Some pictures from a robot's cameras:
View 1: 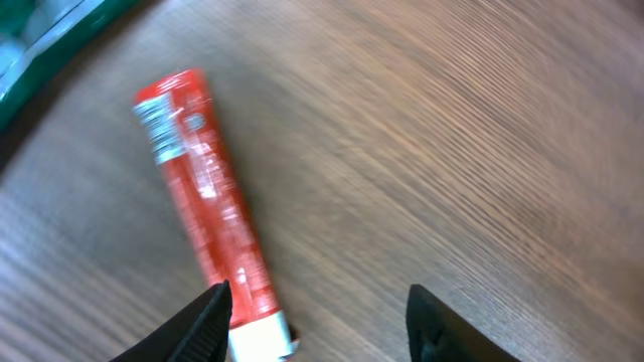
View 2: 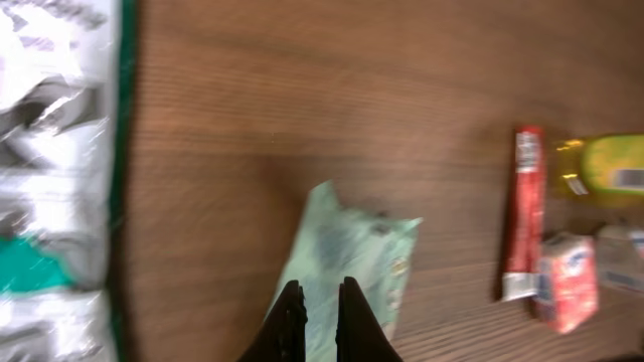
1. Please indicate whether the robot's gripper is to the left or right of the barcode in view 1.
right
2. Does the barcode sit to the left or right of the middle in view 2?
right
